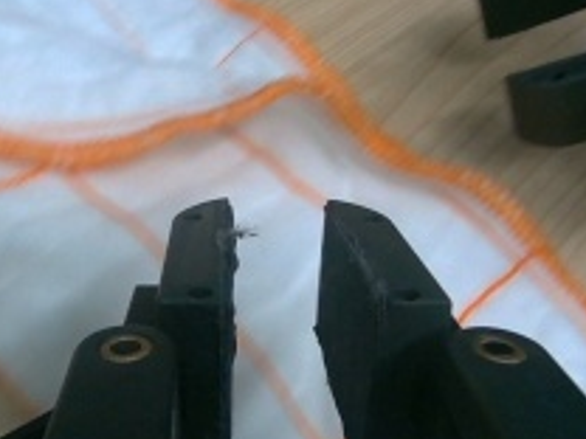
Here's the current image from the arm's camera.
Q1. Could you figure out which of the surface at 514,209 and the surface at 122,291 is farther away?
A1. surface at 514,209

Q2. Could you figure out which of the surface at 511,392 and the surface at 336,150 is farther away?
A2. surface at 336,150

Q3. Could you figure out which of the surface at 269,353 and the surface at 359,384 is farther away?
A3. surface at 269,353

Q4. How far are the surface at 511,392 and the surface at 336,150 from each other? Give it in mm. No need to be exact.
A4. 127

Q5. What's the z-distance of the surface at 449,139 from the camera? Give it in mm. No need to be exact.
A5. 204

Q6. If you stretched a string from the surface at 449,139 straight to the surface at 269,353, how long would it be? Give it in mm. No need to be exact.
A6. 102

